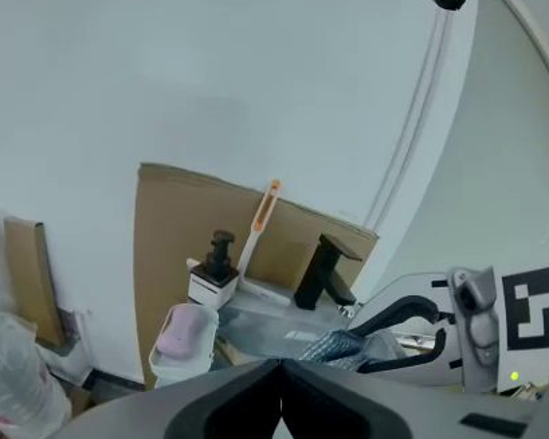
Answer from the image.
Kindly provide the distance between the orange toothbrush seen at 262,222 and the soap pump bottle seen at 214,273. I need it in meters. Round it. About 0.15m.
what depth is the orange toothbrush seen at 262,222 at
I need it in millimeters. About 432mm.
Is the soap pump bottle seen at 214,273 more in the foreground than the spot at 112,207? Yes.
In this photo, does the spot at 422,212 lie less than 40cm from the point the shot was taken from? No.
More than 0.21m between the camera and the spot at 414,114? Yes.
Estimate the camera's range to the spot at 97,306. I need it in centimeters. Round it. About 51cm.
